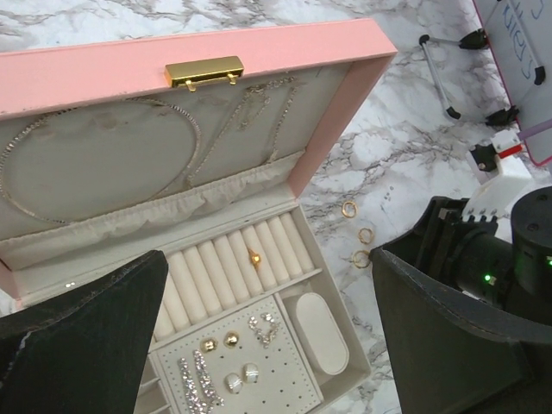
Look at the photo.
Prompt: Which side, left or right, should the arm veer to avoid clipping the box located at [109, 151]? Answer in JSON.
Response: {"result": "right"}

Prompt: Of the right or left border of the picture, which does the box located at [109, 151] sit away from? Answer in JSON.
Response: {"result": "right"}

